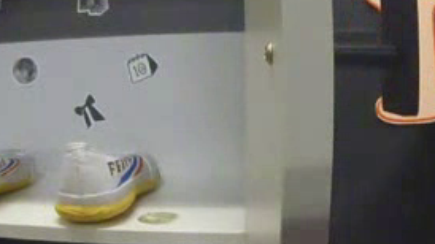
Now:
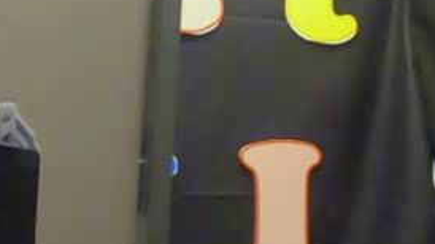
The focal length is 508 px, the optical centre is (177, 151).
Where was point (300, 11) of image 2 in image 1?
out of view
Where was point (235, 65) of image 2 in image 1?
out of view
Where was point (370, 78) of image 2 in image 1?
out of view
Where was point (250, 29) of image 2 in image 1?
out of view
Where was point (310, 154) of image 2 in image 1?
out of view
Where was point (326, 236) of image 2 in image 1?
out of view
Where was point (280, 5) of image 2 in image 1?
out of view
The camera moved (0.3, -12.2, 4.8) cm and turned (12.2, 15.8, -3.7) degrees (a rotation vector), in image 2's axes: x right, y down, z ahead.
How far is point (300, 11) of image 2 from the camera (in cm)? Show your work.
Match in image 1: out of view, so can't triangulate
Estimated depth ≈ 102.4 cm
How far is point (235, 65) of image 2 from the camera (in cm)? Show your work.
Match in image 1: out of view, so can't triangulate
Estimated depth ≈ 99.3 cm
